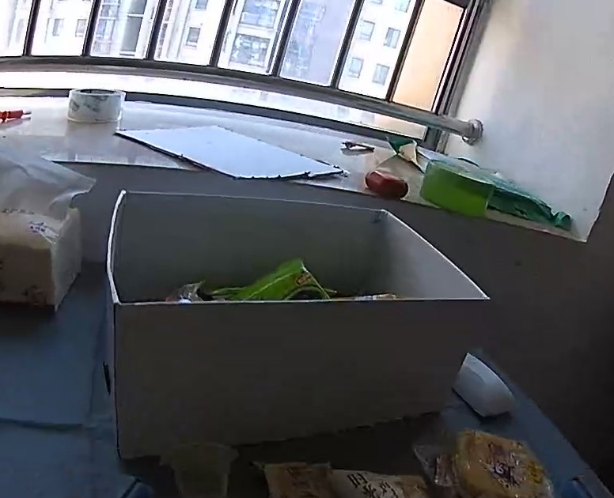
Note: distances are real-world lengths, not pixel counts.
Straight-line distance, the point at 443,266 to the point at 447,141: 85 centimeters.
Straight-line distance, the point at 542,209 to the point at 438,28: 55 centimeters.
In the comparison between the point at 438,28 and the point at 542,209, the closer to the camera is the point at 542,209.
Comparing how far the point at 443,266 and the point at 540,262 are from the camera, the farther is the point at 540,262.
